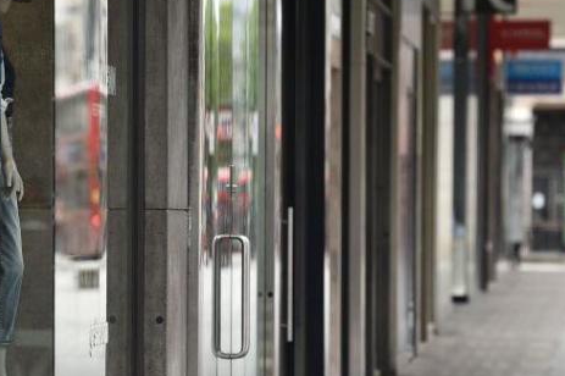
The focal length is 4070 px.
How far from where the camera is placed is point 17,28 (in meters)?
14.3

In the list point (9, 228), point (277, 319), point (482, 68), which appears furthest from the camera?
point (482, 68)

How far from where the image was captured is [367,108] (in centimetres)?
3162

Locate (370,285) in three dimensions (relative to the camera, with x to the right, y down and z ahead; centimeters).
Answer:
(70, 78, 3256)

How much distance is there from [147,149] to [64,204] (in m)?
1.70

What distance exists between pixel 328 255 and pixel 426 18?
716 inches

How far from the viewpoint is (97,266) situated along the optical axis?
15.5 m

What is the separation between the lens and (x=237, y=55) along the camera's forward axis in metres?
20.1

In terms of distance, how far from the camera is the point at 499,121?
7677cm

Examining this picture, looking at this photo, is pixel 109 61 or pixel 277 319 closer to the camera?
pixel 109 61

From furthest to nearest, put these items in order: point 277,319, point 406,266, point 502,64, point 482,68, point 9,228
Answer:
1. point 502,64
2. point 482,68
3. point 406,266
4. point 277,319
5. point 9,228

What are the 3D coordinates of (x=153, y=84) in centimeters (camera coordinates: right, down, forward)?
(-53, -42, 1661)

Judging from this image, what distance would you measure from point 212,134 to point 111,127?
9.62ft

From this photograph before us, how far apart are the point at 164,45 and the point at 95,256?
141cm

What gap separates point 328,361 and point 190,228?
31.2ft

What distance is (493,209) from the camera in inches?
2822

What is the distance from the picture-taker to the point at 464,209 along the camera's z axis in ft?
182

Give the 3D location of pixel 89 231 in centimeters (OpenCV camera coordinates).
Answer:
(-73, 16, 1539)

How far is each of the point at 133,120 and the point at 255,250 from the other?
16.6ft

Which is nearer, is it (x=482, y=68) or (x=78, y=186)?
(x=78, y=186)

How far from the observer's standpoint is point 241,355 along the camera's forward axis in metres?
18.9

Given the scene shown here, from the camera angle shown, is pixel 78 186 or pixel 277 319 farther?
pixel 277 319

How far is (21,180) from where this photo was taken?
1437 cm
